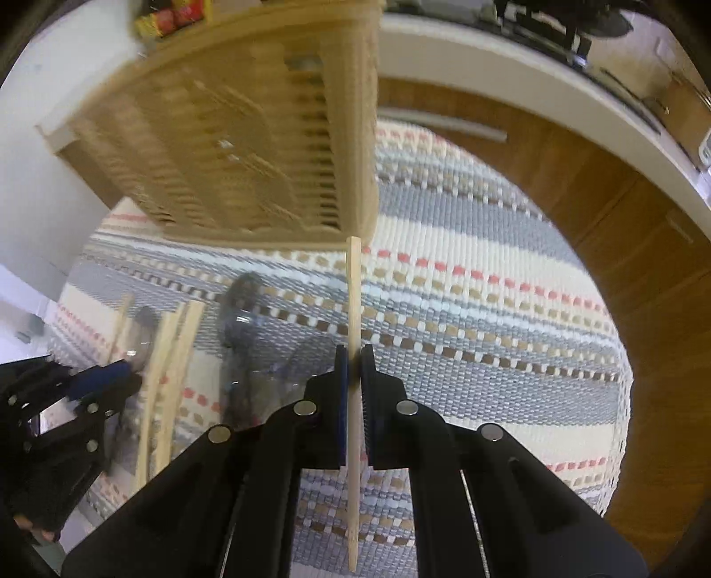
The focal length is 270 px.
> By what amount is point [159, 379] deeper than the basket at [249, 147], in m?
0.031 metres
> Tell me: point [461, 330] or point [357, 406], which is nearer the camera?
Point [357, 406]
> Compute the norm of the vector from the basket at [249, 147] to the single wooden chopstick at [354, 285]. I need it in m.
0.093 metres
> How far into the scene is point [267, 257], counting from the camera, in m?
0.187 metres
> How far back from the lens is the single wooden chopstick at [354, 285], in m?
0.142 metres
